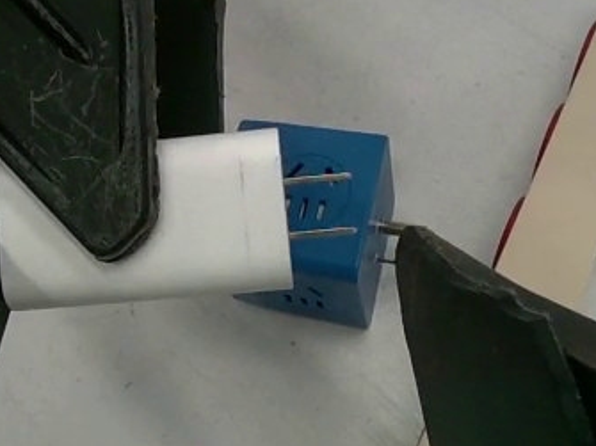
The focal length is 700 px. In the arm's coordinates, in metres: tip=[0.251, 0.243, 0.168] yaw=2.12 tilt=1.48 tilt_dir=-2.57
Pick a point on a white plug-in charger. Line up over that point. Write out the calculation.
White plug-in charger: pixel (219, 238)
Where the gripper would land: (204, 242)
Gap right in the picture ~ 0.008 m
Gap up in the picture ~ -0.010 m
Picture right, in the arm's axes = (cos(yaw), sin(yaw)) = (cos(2.12), sin(2.12)) = (-0.522, 0.853)
Picture up, in the arm's axes = (-sin(yaw), cos(yaw)) = (-0.853, -0.522)
Move = gap right * picture right + gap up * picture up = 0.008 * (-0.522, 0.853) + (-0.010) * (-0.853, -0.522) = (0.004, 0.012) m
Target = tip + move = (0.251, 0.243) + (0.004, 0.012) = (0.255, 0.255) m
Distance to move = sqrt(0.004**2 + 0.012**2) = 0.013 m
Lined up before moving (within 0.02 m)? 0.013 < 0.02, so yes
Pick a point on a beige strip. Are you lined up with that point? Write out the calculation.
Beige strip: pixel (550, 251)
Where the gripper would land: (204, 242)
Gap right in the picture ~ 0.091 m
Gap up in the picture ~ 0.038 m
Picture right, in the arm's axes = (cos(yaw), sin(yaw)) = (cos(2.12), sin(2.12)) = (-0.522, 0.853)
Picture up, in the arm's axes = (-sin(yaw), cos(yaw)) = (-0.853, -0.522)
Move = gap right * picture right + gap up * picture up = 0.091 * (-0.522, 0.853) + 0.038 * (-0.853, -0.522) = (-0.080, 0.058) m
Target = tip + move = (0.251, 0.243) + (-0.080, 0.058) = (0.171, 0.301) m
Distance to move = sqrt((-0.080)**2 + 0.058**2) = 0.099 m
Lined up (within 0.02 m)? 0.099 >= 0.02, so no
